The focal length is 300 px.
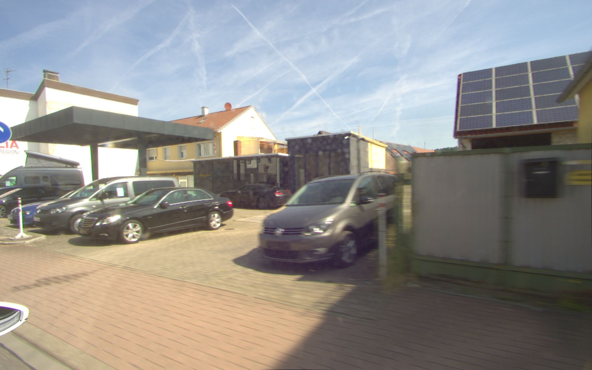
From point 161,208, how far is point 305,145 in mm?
11655

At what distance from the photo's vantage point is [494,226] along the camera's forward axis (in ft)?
11.5

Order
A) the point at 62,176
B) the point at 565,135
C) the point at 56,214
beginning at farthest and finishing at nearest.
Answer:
1. the point at 62,176
2. the point at 56,214
3. the point at 565,135

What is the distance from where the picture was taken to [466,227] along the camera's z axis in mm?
3717

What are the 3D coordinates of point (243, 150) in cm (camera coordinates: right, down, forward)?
(-493, -360, 2833)

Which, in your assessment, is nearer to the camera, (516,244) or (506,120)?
(516,244)

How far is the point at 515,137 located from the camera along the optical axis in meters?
15.3

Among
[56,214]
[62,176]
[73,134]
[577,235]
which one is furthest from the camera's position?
[62,176]

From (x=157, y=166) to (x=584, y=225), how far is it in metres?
33.5

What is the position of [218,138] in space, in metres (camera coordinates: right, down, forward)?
(-6.93, -4.42, 26.90)

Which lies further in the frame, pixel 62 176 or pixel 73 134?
pixel 62 176

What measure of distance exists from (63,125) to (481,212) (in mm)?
15278

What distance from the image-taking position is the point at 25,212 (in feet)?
36.5

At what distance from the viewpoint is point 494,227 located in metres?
3.50

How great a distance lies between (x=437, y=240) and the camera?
383 centimetres

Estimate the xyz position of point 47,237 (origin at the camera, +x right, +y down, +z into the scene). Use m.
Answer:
(-7.38, 1.35, 8.96)

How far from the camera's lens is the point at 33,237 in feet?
27.5

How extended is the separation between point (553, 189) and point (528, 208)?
0.29 meters

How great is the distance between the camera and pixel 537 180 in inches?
130

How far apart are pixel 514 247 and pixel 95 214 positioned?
367 inches

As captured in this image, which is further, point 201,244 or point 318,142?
point 318,142

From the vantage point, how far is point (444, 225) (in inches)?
149

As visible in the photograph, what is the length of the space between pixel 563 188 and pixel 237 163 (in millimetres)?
19187
